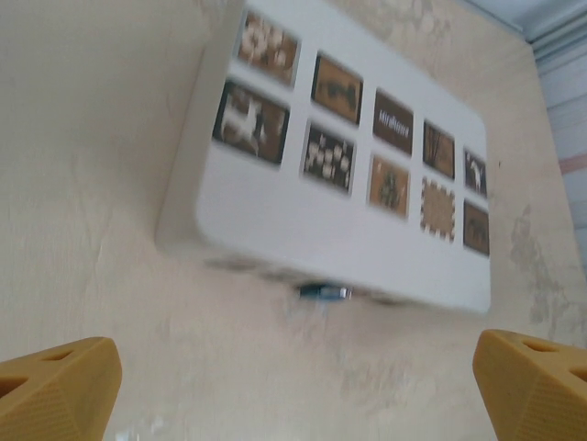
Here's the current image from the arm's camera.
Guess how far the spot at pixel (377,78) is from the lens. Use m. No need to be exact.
roughly 0.25 m
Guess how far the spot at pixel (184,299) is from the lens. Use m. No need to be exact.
roughly 0.23 m
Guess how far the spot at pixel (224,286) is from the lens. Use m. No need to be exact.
roughly 0.25 m
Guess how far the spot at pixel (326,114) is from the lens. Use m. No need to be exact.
roughly 0.21 m
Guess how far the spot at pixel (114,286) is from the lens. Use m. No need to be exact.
roughly 0.21 m
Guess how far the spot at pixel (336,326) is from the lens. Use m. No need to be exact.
roughly 0.30 m
